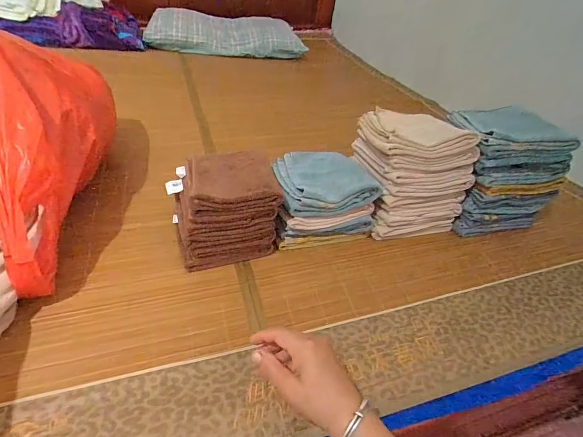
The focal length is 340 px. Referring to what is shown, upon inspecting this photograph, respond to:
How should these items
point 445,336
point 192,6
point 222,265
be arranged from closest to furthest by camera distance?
1. point 445,336
2. point 222,265
3. point 192,6

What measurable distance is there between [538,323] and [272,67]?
53.65 inches

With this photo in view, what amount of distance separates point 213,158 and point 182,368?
0.333 metres

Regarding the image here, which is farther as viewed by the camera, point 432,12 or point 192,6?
point 192,6

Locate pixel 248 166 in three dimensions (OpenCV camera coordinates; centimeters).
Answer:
(-7.1, -8.7, 57.3)

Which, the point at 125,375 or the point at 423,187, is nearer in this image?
the point at 125,375

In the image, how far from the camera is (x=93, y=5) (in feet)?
4.655

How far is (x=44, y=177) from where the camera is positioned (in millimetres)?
455

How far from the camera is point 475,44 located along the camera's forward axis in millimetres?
1061

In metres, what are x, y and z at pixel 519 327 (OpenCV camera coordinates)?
(0.337, 0.161, 0.508)

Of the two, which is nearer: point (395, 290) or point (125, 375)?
point (125, 375)

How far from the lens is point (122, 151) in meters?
0.814

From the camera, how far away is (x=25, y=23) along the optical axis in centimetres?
122.0

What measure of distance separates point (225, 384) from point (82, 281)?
27.4 centimetres

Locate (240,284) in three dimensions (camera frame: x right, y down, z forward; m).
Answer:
(-0.079, 0.103, 0.539)

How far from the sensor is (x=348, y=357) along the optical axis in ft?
1.537

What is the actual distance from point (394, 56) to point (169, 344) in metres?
1.474

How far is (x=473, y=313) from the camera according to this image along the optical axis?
530mm

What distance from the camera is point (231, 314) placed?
503 millimetres

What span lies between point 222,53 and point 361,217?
1214mm

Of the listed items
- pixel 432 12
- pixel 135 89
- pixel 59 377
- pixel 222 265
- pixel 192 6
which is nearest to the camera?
pixel 59 377

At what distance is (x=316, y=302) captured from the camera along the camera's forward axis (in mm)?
527

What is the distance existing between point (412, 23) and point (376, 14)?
0.871ft
